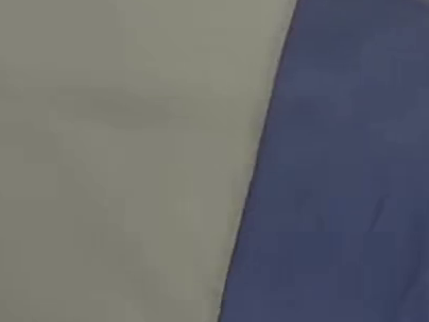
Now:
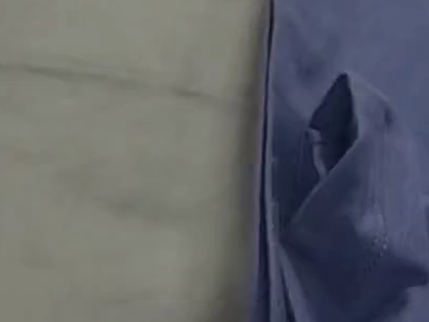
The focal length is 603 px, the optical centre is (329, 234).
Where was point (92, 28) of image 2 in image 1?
[177, 84]
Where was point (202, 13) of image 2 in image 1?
[247, 75]
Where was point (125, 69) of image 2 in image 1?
[204, 112]
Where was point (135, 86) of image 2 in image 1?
[213, 123]
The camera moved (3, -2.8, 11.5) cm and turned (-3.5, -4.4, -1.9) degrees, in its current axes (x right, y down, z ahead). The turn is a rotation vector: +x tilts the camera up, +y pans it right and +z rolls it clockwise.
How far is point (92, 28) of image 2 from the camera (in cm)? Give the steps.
Same point in image 1: (177, 84)
Lens distortion: too large to triangulate
Depth ≈ 20.1 cm
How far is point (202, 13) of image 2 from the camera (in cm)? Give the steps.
Same point in image 1: (247, 75)
Lens distortion: too large to triangulate
Depth ≈ 21.5 cm
